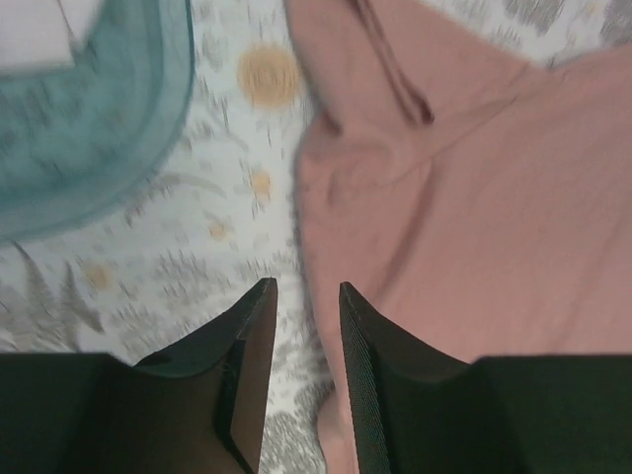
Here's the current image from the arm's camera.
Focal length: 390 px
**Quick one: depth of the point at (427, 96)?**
The camera is 27.4 cm from the point at (427, 96).

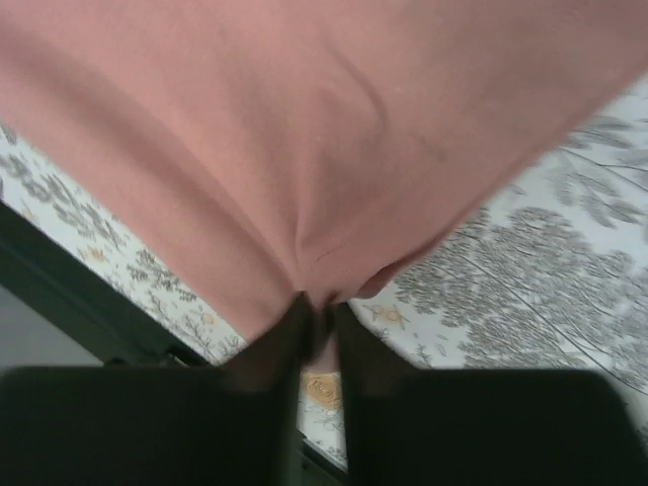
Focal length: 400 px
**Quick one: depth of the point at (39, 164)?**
The camera is 26.0 cm from the point at (39, 164).

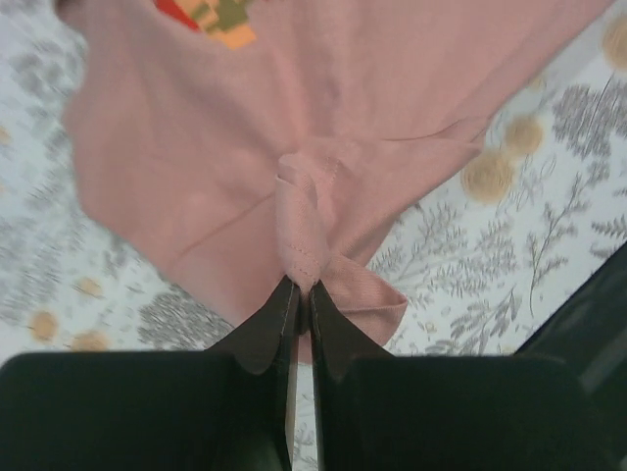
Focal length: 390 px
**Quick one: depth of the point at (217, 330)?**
The camera is 28.8 cm from the point at (217, 330).

